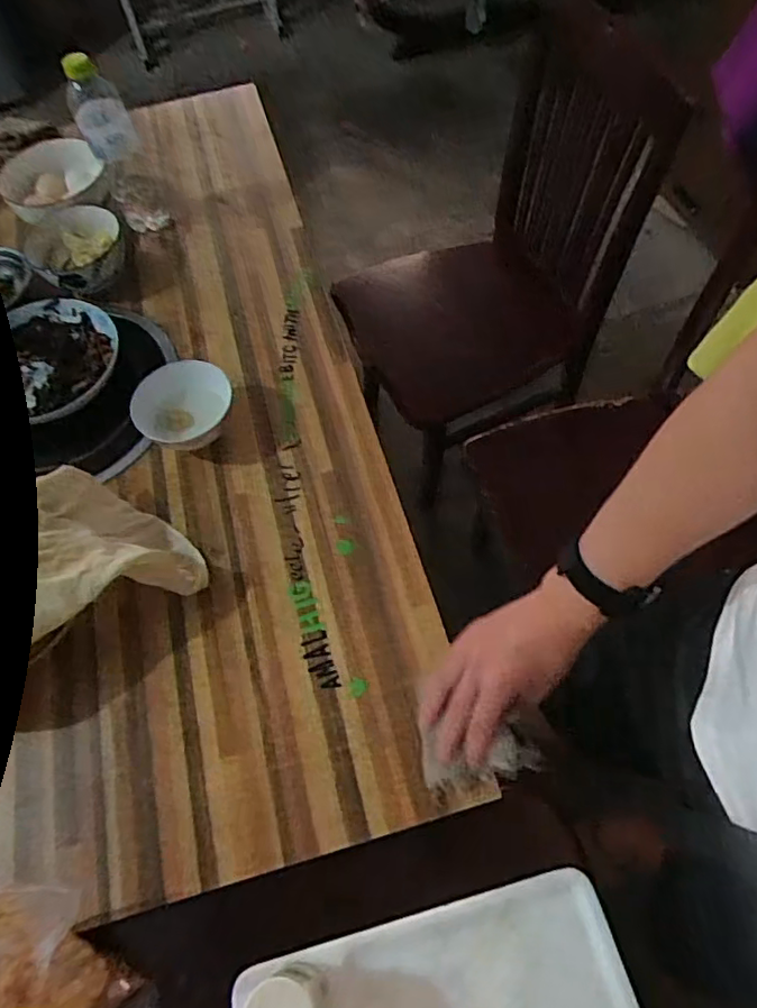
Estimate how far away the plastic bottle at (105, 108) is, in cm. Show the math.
Edge pixels: (69, 53), (123, 161)
True size ≈ 15.7 cm
Size in pixels = √((123 - 69)² + (161 - 53)²) = 121 px
Focal length ≈ 650 px
Distance from the camera = focal length · true size / size in pixels = 650 · 15.7 / 121 = 84.3 cm
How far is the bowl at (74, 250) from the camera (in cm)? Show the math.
Edge pixels: (22, 250), (127, 250)
True size ≈ 14.5 cm
Size in pixels = 127 - 22 = 105 px
Distance from the camera = focal length · true size / size in pixels = 650 · 14.5 / 105 = 89.8 cm
